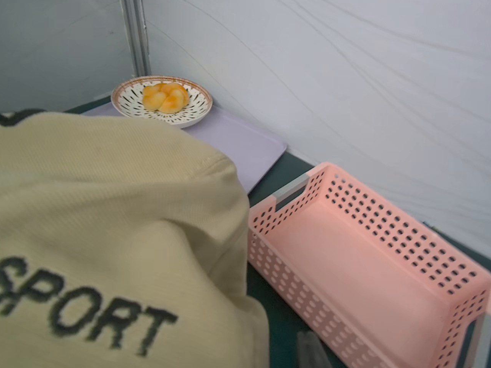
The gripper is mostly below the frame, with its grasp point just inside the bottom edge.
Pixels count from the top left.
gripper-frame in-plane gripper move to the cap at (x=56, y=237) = 7cm to the left and 4cm up.
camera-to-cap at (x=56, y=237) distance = 8cm.
